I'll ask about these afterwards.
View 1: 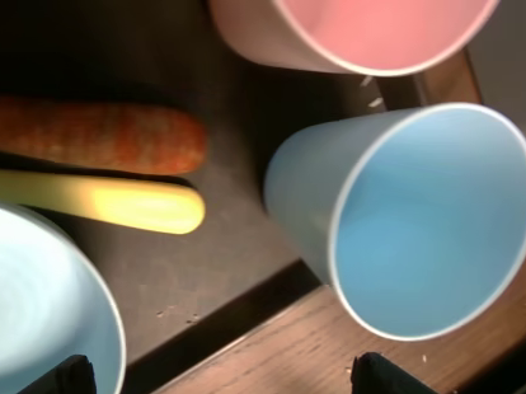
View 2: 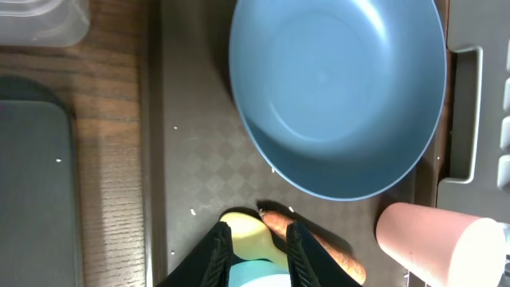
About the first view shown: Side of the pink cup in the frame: right.
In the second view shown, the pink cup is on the right.
